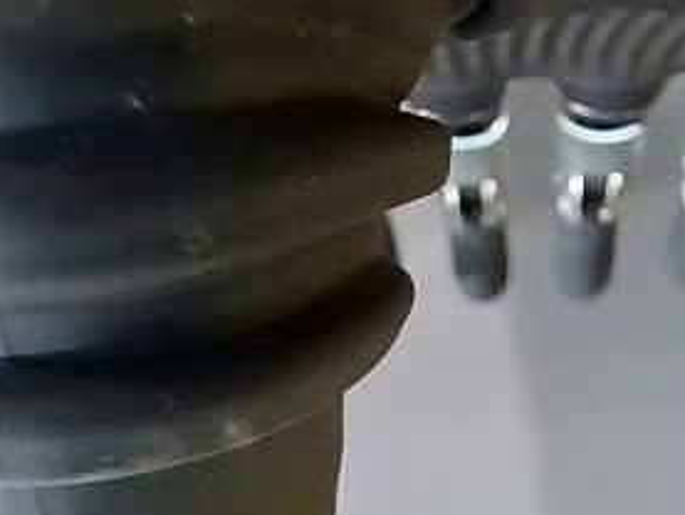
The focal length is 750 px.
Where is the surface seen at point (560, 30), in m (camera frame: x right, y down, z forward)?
(0.026, -0.027, 0.091)

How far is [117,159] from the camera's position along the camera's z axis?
5.5cm

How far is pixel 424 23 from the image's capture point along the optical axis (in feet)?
0.211

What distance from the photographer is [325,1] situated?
0.058m

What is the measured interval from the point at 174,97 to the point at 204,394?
0.074 feet

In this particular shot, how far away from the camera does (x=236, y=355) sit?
6.4 centimetres

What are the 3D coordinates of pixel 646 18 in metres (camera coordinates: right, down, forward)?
(0.036, -0.028, 0.087)

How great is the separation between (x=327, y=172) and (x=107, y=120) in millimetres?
15

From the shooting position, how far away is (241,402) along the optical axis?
0.063 meters

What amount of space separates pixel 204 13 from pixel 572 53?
57mm

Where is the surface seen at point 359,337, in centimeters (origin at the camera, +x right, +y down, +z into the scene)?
(0.2, 0.7, 6.9)

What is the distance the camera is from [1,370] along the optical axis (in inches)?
2.48

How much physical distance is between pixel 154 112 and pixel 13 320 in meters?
0.020

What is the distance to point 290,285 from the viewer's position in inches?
2.60

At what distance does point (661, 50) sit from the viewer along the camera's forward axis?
0.092 metres

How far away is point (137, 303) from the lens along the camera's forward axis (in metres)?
0.060

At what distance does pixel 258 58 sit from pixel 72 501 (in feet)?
0.134
